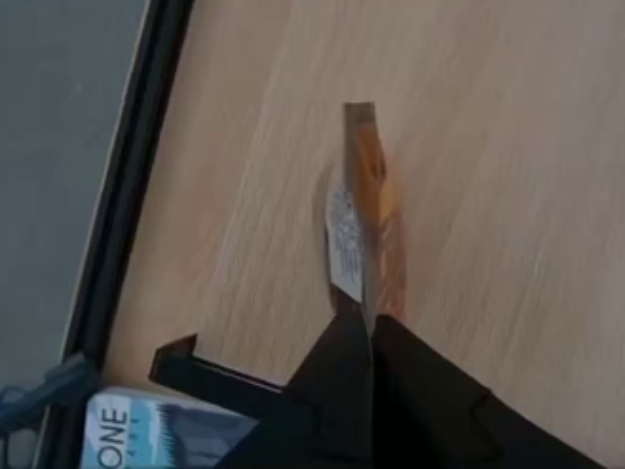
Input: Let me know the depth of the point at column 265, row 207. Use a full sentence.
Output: The camera sees the point at column 265, row 207 at a depth of 0.240 m.
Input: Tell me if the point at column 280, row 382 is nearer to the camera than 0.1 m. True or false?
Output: False.
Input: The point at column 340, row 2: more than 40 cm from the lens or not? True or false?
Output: False.
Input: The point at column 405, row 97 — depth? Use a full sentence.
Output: The point at column 405, row 97 appears at a camera distance of 0.231 m.
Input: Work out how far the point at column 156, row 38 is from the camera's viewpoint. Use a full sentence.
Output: The point at column 156, row 38 sits 0.391 m from the camera.
